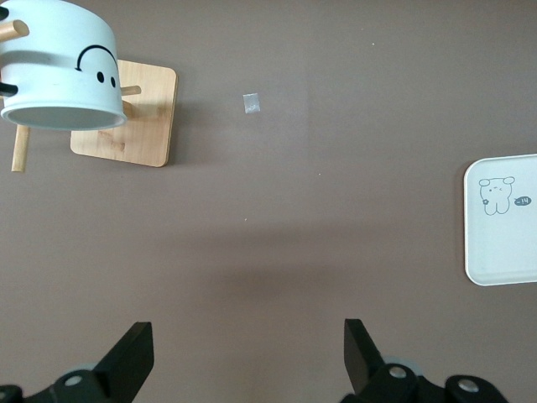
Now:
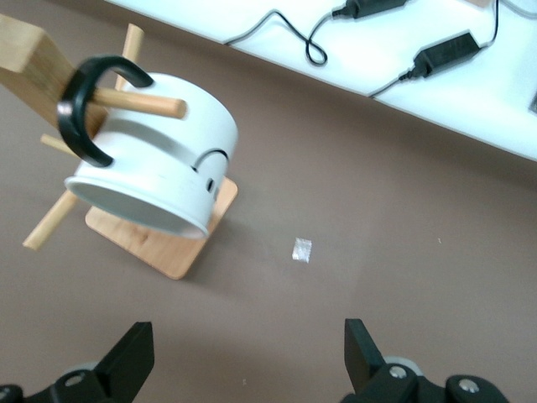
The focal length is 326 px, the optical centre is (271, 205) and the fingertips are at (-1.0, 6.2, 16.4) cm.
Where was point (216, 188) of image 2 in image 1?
[111, 78]
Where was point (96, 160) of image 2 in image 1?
[8, 92]
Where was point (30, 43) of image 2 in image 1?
out of view
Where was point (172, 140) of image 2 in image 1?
[47, 53]
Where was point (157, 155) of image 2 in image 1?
[43, 70]
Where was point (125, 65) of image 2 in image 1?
out of view
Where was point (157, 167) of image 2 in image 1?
[48, 79]
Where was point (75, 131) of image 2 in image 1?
out of view
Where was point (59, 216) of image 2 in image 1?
[23, 143]
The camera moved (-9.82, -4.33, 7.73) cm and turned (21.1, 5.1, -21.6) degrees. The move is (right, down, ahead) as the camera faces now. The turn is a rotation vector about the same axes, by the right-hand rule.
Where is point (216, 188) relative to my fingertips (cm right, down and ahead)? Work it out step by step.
Match in image 1: (111, 78)
Lens distortion: small
With the camera's turn undone = (111, 78) rotated by (-21.1, -5.1, 21.6) degrees = (126, 148)
Shift in x = 126 − 216 = -90 px
Pixels from centre = 126 − 271 = -145 px
Depth = (focal length × move right − pixels from centre × move ahead) / shift = (326 × (-9.82) − (-145) × 7.73) / (-90) = (-3201.32 − (-1120.85)) / (-90) = -2080.47 / (-90) = 23.1 cm
Right of the camera = (x − centre x) × depth / focal length = (216 − 271) × 23.1 / 326 = -3.9 cm
Down from the camera = (y − centre y) × depth / focal length = (188 − 205) × 23.1 / 326 = -1.2 cm
From the fingertips = (right, down, depth) − fingertips = (-3.9, -1.2, 23.1) − (-1.0, 6.2, 16.4) = (-2.9, -7.4, 6.7) cm
Between the fingers? no
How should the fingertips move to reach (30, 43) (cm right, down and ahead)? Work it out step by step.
Match in image 1: out of view, so can't triangulate
Estimated depth ≈ 14.4 cm
Right of the camera = (x − centre x) × depth / focal length = (30 − 271) × 14.4 / 326 = -10.6 cm
Down from the camera = (y − centre y) × depth / focal length = (43 − 205) × 14.4 / 326 = -7.2 cm
From the fingertips = (right, down, depth) − fingertips = (-10.6, -7.2, 14.4) − (-1.0, 6.2, 16.4) = (-9.6, -13.4, -2.0) cm
Between the fingers? no
